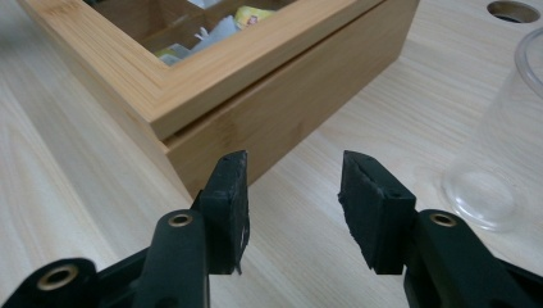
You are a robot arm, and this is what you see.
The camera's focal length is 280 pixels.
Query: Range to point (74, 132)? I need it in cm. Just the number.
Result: 23
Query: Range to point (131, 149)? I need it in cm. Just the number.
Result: 21
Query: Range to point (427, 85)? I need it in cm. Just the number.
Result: 24
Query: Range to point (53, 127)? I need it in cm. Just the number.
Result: 23
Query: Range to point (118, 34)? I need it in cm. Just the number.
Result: 14
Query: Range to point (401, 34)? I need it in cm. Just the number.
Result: 23
